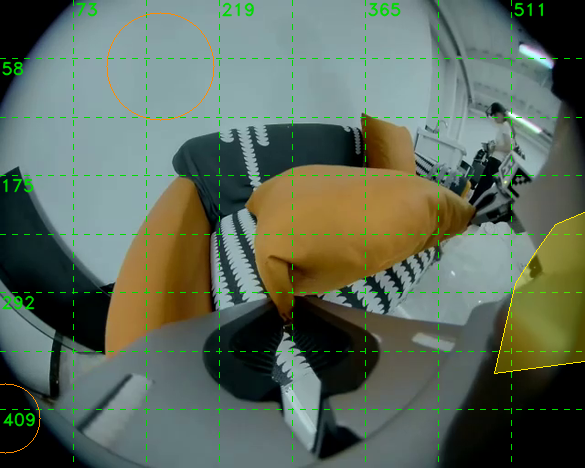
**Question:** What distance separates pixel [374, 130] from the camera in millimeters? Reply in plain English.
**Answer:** Its depth is about 496 millimeters.

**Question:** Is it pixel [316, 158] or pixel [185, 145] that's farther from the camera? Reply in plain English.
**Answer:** Pixel [316, 158] is deeper.

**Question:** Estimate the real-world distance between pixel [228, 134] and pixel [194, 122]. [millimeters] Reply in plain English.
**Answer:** About 192 millimeters.

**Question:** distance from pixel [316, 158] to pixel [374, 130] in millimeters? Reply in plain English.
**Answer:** It comes to 327 millimeters.

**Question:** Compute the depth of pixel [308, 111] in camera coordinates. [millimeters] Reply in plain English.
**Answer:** Pixel [308, 111] sits about 573 millimeters away.

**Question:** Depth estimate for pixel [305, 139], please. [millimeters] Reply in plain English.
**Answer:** Somewhere near 480 millimeters.

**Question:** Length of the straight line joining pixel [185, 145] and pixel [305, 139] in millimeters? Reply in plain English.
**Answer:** ~426 millimeters

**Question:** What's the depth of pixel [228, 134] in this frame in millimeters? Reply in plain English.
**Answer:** 366 millimeters from the camera.

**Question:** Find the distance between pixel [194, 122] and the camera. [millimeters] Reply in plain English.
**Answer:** Approximately 366 millimeters.

